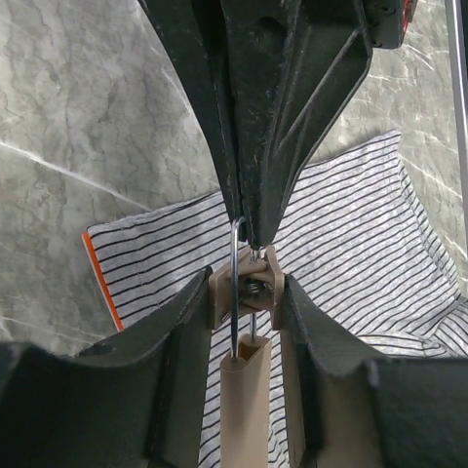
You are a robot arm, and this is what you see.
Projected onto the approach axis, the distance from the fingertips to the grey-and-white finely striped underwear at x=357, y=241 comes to 9.5 cm.
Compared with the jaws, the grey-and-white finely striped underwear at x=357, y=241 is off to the right.
